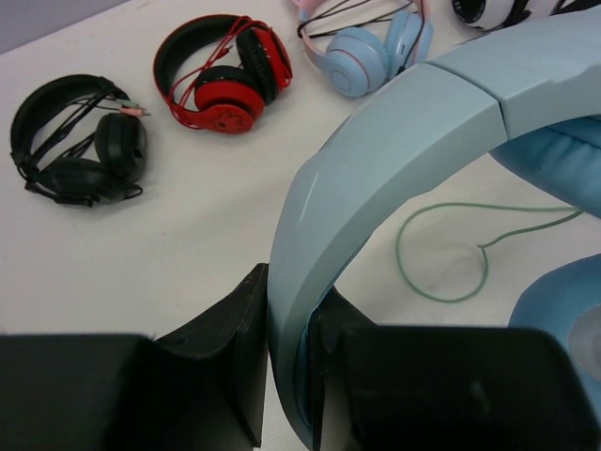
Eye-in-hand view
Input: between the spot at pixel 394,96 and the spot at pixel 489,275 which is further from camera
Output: The spot at pixel 489,275
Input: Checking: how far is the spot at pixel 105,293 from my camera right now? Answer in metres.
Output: 0.460 metres
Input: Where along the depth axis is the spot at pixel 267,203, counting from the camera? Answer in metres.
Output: 0.478 metres
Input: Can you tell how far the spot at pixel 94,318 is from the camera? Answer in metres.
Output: 0.454 metres
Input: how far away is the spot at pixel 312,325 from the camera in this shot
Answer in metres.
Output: 0.088 metres
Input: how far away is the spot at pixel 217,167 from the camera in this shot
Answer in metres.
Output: 0.492 metres
